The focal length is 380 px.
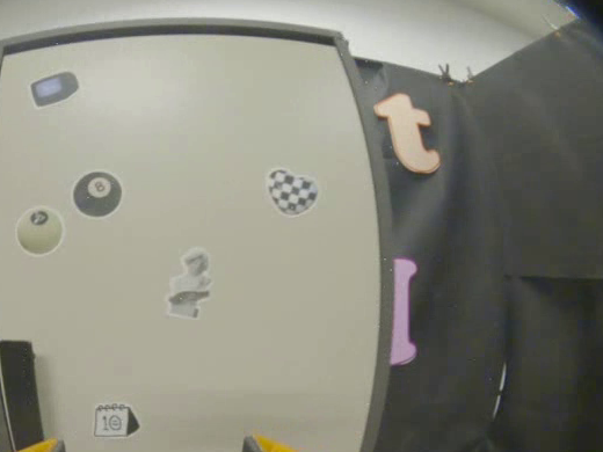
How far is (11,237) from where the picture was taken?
254mm

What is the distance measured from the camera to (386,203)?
0.37 m

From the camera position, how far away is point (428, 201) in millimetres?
1036

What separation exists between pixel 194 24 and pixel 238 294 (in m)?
0.33

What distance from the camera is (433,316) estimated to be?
0.99m

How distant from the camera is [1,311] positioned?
0.24 meters

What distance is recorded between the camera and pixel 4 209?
0.841 ft

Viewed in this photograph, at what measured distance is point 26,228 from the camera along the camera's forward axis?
260 mm

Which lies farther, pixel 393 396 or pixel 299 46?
pixel 393 396

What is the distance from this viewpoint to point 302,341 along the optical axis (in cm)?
32.0

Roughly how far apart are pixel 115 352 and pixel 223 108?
0.27 meters

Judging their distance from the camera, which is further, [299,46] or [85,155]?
[299,46]

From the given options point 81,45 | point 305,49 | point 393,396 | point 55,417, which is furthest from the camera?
point 393,396

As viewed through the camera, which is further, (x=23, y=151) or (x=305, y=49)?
(x=305, y=49)

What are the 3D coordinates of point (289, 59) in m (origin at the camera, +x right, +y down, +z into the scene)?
(0.007, -0.203, 0.374)

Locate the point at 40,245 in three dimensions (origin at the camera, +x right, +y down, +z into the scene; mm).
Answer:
(-213, 10, 261)

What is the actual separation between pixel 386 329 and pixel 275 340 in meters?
0.11

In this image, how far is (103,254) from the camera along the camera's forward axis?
0.28m

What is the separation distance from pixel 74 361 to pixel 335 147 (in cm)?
32.5

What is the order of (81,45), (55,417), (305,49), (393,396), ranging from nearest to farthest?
(55,417), (81,45), (305,49), (393,396)

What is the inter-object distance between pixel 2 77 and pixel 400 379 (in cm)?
108.4

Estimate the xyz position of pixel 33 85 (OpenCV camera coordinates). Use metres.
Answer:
(-0.237, -0.181, 0.289)

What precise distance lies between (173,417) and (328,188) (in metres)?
0.27
